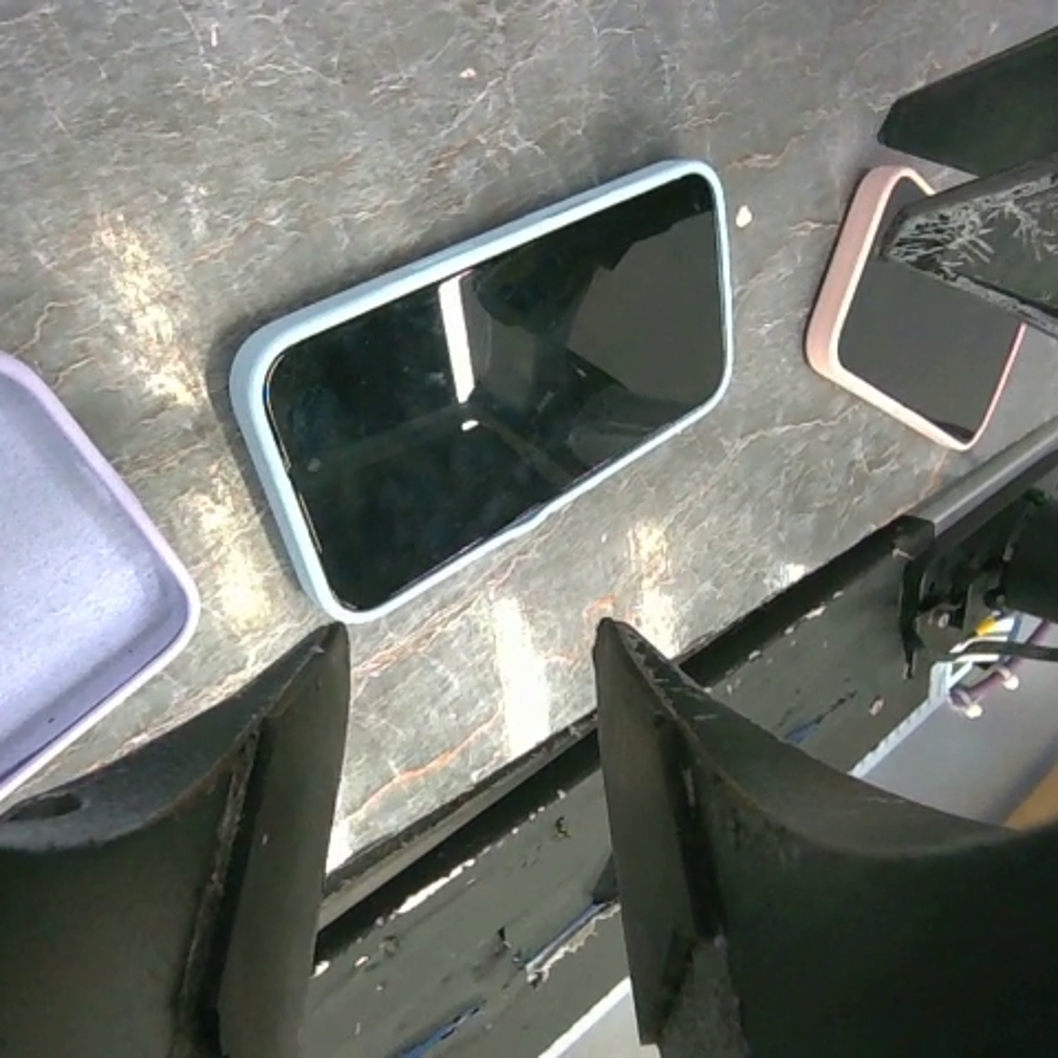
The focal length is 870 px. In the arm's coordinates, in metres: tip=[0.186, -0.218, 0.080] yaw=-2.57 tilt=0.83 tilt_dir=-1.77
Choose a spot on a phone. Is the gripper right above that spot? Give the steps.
Phone: pixel (430, 408)
Going straight down, the gripper lands at: (302, 544)
Gap right in the picture ≈ 0.035 m
Gap up in the picture ≈ 0.027 m
Picture right, in the arm's axes = (cos(yaw), sin(yaw)) = (cos(-2.57), sin(-2.57)) = (-0.841, -0.541)
Picture up, in the arm's axes = (-sin(yaw), cos(yaw)) = (0.541, -0.841)
Move = gap right * picture right + gap up * picture up = 0.035 * (-0.841, -0.541) + 0.027 * (0.541, -0.841) = (-0.015, -0.042) m
New position = tip + move = (0.186, -0.218) + (-0.015, -0.042) = (0.171, -0.260) m
Length of the move = sqrt((-0.015)^2 + (-0.042)^2) = 0.045 m
Lined up (within 0.02 m)? 0.045 >= 0.02, so no
